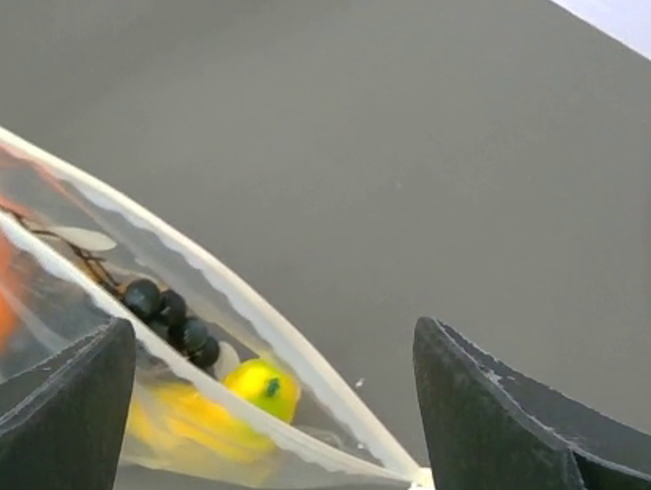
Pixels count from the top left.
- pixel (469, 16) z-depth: 58.1 cm
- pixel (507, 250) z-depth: 44.9 cm
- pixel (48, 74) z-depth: 51.1 cm
